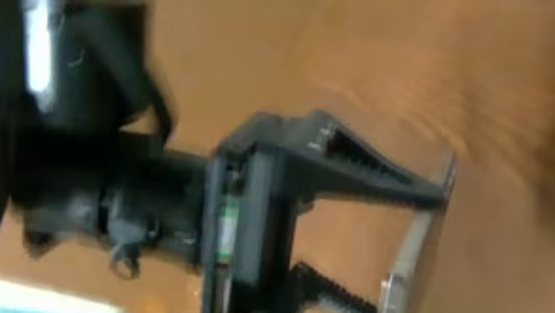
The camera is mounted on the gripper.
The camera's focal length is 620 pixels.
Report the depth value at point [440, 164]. 0.524 m
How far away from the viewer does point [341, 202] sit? 0.666 m
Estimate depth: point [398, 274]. 0.223 m
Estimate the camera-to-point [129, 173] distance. 0.301 m
